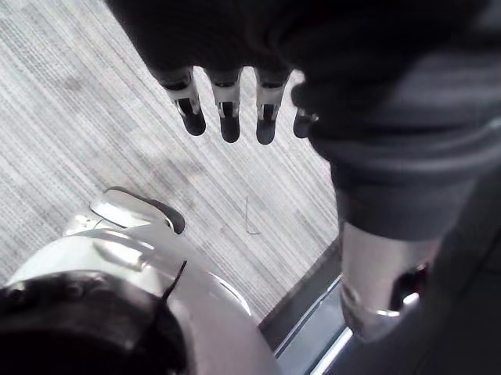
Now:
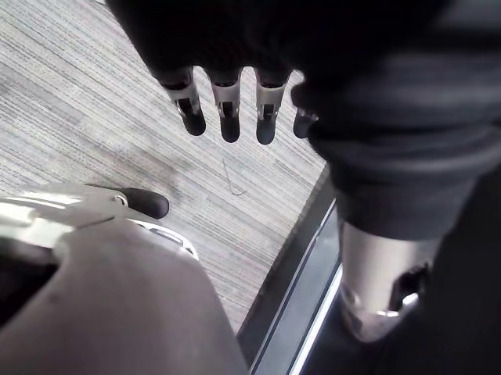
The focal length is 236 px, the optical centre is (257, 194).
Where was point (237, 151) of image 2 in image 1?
[263, 192]
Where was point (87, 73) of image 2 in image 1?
[152, 92]
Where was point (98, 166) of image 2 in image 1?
[133, 173]
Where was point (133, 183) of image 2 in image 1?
[158, 197]
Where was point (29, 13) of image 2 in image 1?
[120, 30]
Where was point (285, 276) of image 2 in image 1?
[277, 334]
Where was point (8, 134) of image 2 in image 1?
[66, 125]
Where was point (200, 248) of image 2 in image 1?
hidden
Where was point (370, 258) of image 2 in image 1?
on the gripper
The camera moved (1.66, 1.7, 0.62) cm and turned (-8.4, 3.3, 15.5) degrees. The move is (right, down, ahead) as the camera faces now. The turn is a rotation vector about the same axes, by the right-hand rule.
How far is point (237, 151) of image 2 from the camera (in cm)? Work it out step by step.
Match in image 1: (263, 192)
Lens distortion: small
Corrected for the turn = (263, 192) rotated by (8.4, -3.3, -15.5) degrees = (244, 158)
Parallax in x = 244 - 237 = 7 px, too small to triangulate
Depth by eye ≈ 62.1 cm
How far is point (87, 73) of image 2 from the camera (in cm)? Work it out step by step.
Match in image 1: (152, 92)
Lens distortion: small
Corrected for the turn = (152, 92) rotated by (8.4, -3.3, -15.5) degrees = (96, 82)
Parallax in x = 96 - 87 = 9 px, too small to triangulate
Depth by eye ≈ 51.0 cm
